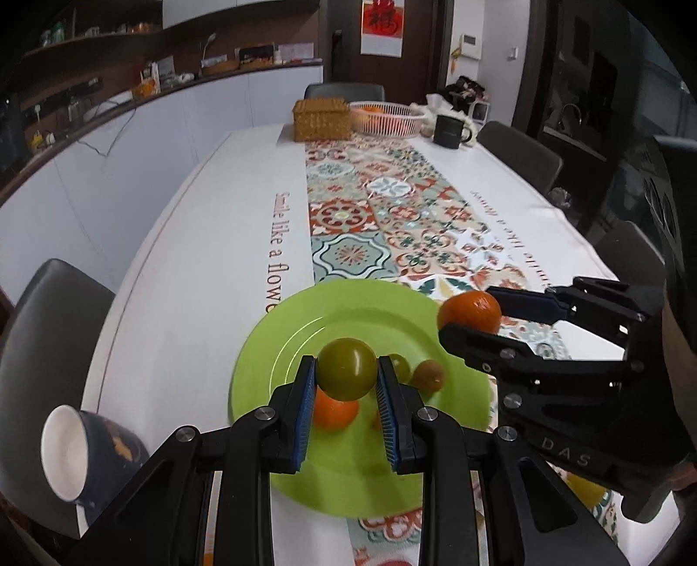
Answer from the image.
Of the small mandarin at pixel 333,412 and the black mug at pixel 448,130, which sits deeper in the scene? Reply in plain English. Of the pair the small mandarin at pixel 333,412 and the black mug at pixel 448,130, the one farther out is the black mug.
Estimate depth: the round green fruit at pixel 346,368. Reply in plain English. The distance from the camera to the round green fruit at pixel 346,368 is 10.6 cm.
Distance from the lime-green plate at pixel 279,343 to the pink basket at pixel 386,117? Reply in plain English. The segment joining the pink basket at pixel 386,117 and the lime-green plate at pixel 279,343 has a length of 69.3 cm.
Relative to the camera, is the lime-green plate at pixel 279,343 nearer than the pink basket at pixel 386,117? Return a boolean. true
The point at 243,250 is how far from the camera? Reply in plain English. The camera sees the point at 243,250 at a depth of 33.8 cm.
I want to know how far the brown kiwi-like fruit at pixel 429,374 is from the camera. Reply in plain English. The range from the camera to the brown kiwi-like fruit at pixel 429,374 is 20.1 cm.
